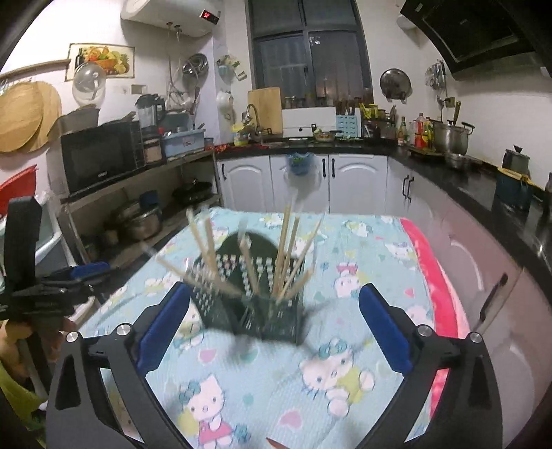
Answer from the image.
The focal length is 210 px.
Query: Now determine: the surface at 109,200 or the surface at 289,77, which is farther from the camera?
Result: The surface at 289,77
Query: For the surface at 265,331 and the surface at 317,219, whose distance to the camera is larger?
Result: The surface at 317,219
Query: Compute the depth of the surface at 209,327 in camera coordinates.
Result: ~34.0 cm
